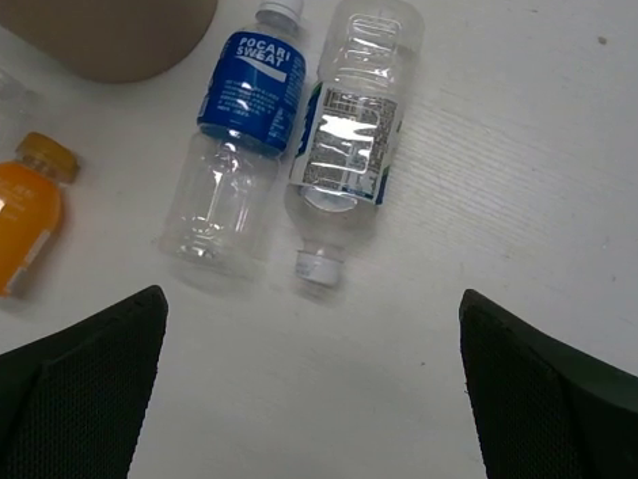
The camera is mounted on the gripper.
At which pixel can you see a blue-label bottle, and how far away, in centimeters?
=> (249, 92), 35.6 centimetres
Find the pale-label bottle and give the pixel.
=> (346, 140)
